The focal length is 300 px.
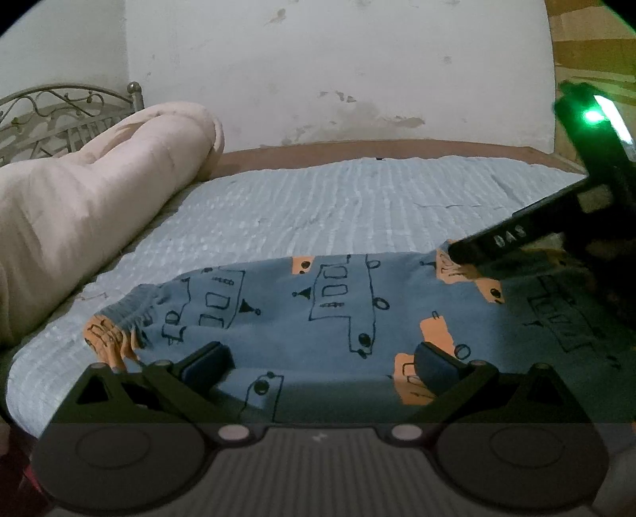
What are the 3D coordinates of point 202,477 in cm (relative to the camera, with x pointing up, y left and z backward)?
(-3.7, 2.2, -4.3)

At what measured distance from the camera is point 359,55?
3.672 feet

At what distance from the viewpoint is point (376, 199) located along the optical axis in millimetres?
410

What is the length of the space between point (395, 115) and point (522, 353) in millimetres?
1437

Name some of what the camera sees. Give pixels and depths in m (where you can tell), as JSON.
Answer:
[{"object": "metal headboard", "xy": [60, 107]}, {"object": "light blue bedspread", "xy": [326, 207], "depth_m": 0.405}, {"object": "rolled cream blanket", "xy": [92, 207], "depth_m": 0.299}]

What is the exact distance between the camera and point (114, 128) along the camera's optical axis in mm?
676

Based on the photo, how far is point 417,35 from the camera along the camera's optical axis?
3.293 ft

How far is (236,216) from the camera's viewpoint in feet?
1.398

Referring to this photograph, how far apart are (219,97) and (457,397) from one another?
171.7cm

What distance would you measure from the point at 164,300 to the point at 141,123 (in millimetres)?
810

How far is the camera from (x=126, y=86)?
1.213 meters

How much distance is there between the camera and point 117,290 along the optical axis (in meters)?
0.282

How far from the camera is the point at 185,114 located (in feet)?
2.295

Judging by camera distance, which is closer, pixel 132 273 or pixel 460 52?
pixel 132 273

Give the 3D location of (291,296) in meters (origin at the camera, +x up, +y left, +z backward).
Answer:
(-0.012, 0.020, -0.192)

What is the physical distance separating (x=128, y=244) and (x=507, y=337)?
49.7cm

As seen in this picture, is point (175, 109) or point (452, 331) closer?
point (452, 331)

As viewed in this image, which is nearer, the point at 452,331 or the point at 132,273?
the point at 452,331
